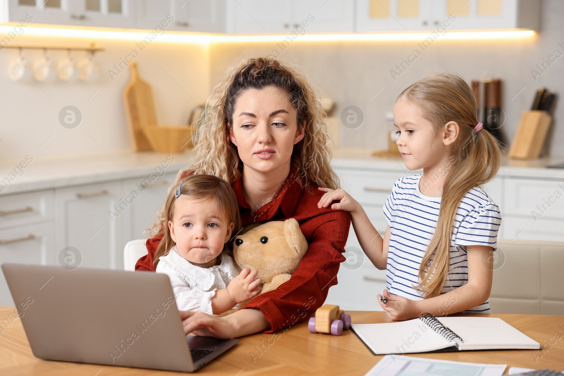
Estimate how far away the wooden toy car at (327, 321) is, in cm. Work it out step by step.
Opposite edges: (308, 321), (351, 321)
Actual span ≈ 8.3 cm
Span in the image = 351 − 308 = 43 px
Focal length ≈ 590 px
Depth = focal length × actual span / span in the image = 590 × 8.3 / 43 = 113.9 cm
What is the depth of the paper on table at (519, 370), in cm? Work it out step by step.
Opposite edges: (508, 371), (534, 369)
Actual span ≈ 4.4 cm
Span in the image = √((534 − 508)² + (371 − 369)²) = 26 px
Depth = focal length × actual span / span in the image = 590 × 4.4 / 26 = 99.8 cm
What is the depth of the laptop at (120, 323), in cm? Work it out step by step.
Opposite edges: (20, 320), (236, 339)
Actual span ≈ 35.1 cm
Span in the image = √((236 − 20)² + (339 − 320)²) = 217 px
Depth = focal length × actual span / span in the image = 590 × 35.1 / 217 = 95.4 cm
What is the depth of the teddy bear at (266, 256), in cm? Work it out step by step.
Opposite edges: (238, 265), (303, 235)
Actual span ≈ 16.6 cm
Span in the image = √((303 − 238)² + (265 − 235)²) = 72 px
Depth = focal length × actual span / span in the image = 590 × 16.6 / 72 = 136.0 cm
